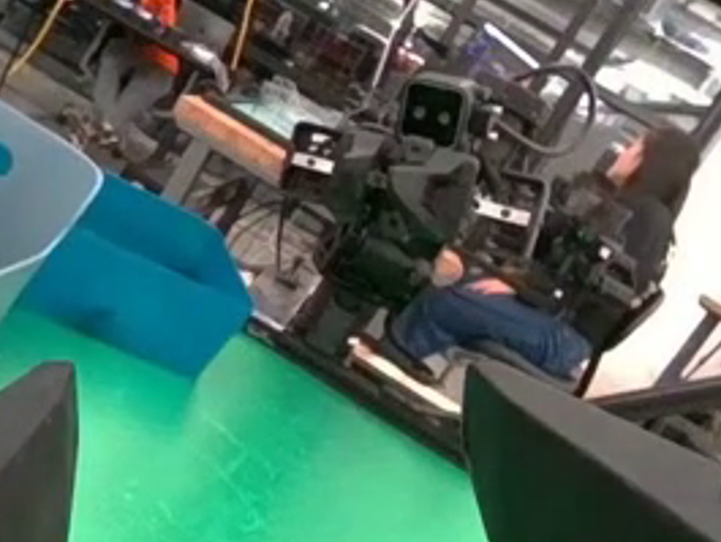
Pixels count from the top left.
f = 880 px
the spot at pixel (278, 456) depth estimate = 57.5cm
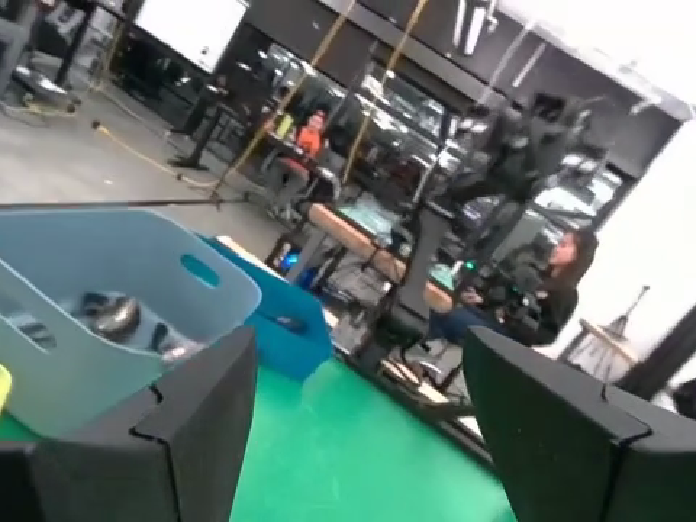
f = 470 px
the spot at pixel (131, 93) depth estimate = 507.5cm
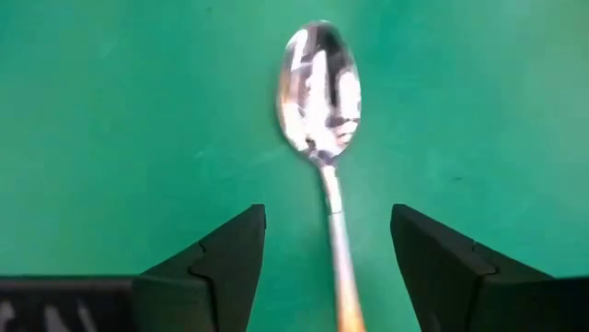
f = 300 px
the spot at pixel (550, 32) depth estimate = 21.3cm
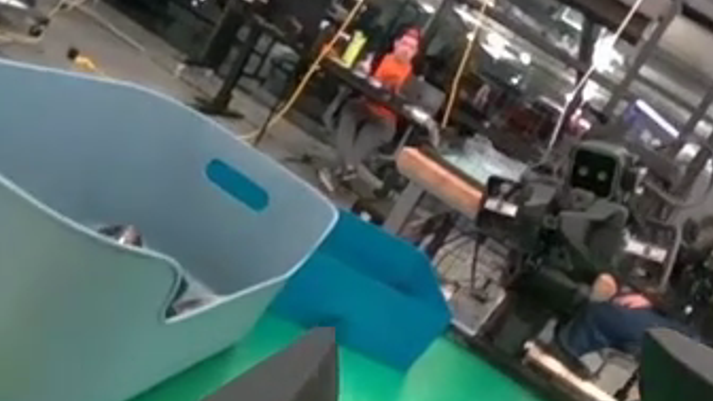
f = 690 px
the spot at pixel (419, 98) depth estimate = 404.8cm
